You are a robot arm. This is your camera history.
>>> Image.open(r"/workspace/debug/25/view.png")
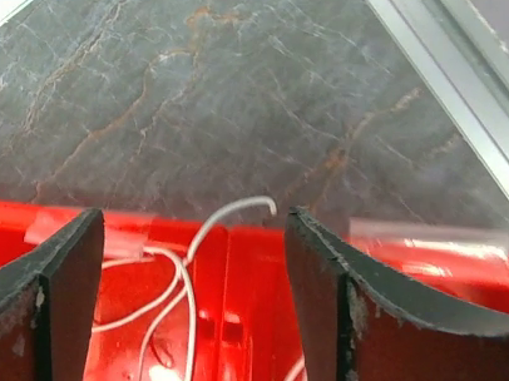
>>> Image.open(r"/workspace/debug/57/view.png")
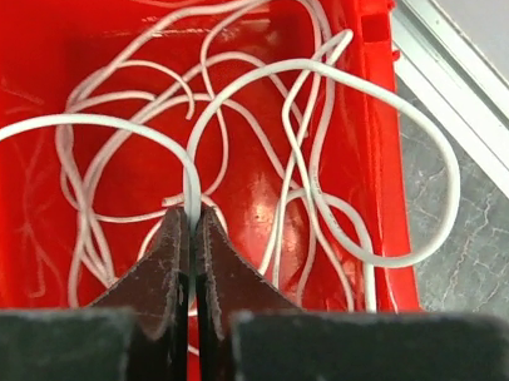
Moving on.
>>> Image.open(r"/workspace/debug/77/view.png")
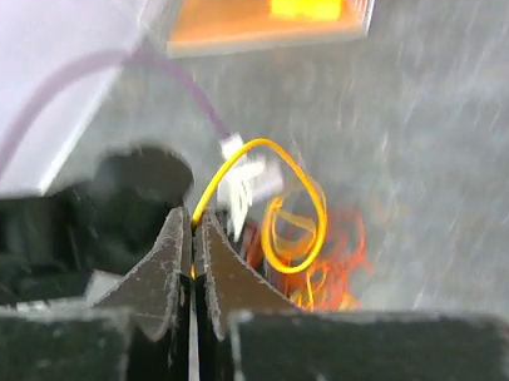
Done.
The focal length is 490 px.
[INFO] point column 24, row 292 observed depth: 34 cm.
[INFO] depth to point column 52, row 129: 75 cm.
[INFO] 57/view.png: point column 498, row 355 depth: 3 cm.
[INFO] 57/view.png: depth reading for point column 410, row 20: 23 cm.
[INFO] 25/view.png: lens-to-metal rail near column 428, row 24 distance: 27 cm.
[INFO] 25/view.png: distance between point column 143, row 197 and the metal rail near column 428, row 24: 18 cm.
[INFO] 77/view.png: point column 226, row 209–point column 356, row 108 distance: 21 cm.
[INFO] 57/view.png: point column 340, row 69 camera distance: 14 cm.
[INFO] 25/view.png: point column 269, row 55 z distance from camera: 24 cm.
